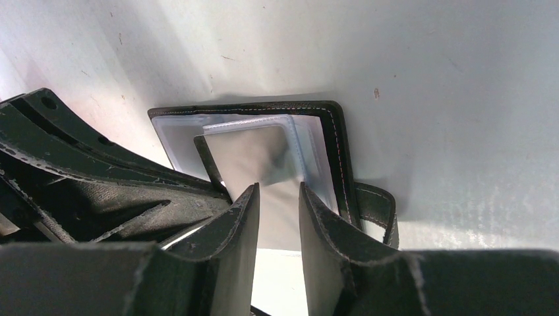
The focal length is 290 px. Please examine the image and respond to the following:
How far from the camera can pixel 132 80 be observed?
8.34 inches

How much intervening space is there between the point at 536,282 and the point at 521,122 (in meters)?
0.072

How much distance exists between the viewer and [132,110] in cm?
23.9

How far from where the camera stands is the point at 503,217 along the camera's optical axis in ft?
0.330

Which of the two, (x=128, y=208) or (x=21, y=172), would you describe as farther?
(x=128, y=208)

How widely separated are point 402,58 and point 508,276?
79mm

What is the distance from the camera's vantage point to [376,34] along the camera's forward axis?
0.095 meters

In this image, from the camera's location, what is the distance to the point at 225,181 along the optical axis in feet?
0.576

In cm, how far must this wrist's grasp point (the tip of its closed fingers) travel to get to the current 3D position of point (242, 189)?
3.1

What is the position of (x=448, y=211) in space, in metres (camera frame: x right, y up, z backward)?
(0.066, -0.021, -0.112)

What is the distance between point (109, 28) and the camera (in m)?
0.193

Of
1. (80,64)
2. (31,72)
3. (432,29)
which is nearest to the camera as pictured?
(432,29)

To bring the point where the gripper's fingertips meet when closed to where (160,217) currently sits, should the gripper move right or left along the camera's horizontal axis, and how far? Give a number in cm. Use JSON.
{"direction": "left", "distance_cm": 6.9}

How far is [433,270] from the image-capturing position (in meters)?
0.032

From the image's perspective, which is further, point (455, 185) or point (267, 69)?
point (267, 69)

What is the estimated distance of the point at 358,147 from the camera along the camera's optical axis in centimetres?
12.2

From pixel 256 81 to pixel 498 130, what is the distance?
98 millimetres

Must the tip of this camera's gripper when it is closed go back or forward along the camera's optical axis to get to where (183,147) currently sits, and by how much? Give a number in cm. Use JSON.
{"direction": "forward", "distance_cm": 4.3}

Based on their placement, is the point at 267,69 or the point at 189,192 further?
the point at 189,192

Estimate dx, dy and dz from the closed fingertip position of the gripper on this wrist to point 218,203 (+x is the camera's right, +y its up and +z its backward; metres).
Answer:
(-0.037, -0.010, -0.023)

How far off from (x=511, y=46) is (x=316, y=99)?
0.219ft

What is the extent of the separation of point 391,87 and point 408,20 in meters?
0.022

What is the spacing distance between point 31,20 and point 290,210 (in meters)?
0.312

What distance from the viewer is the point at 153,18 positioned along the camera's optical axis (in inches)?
6.31

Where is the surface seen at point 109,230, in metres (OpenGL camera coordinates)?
(-0.096, -0.040, -0.157)

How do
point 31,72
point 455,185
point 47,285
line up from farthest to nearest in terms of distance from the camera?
point 31,72 → point 455,185 → point 47,285

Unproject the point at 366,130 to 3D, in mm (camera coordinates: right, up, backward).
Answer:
(35, 11, -116)
